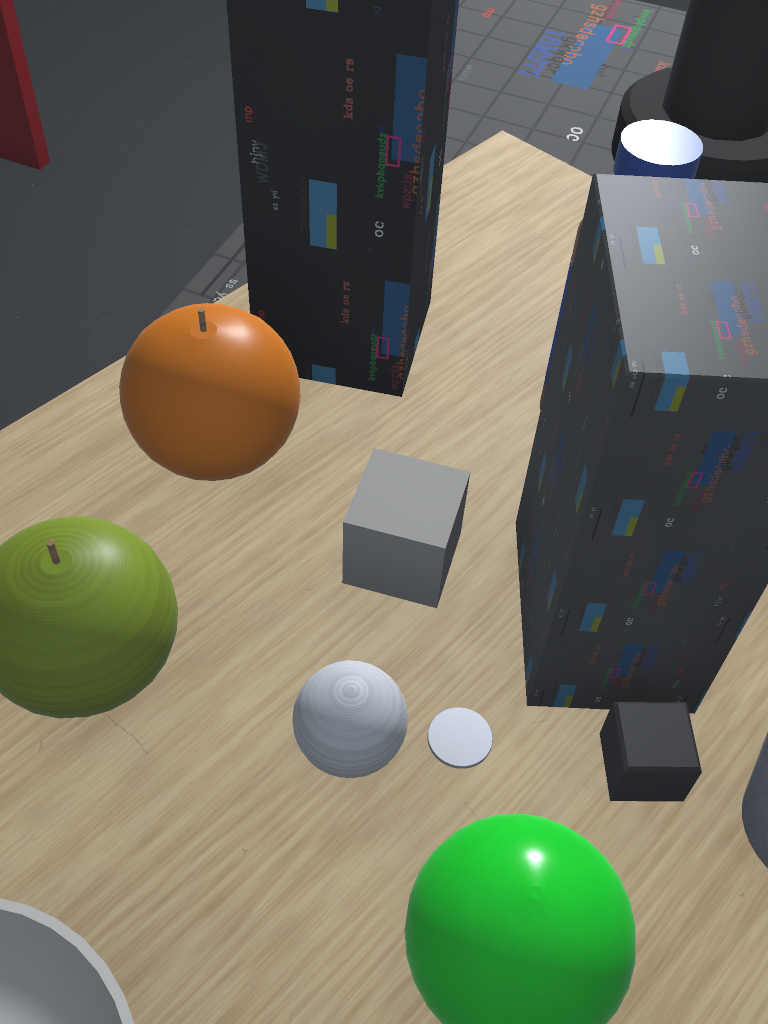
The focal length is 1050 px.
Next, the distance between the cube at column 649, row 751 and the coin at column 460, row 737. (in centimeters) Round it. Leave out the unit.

7

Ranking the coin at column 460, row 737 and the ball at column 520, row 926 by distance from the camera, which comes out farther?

coin

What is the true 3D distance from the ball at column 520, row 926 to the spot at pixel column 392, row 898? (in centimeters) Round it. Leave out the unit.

8

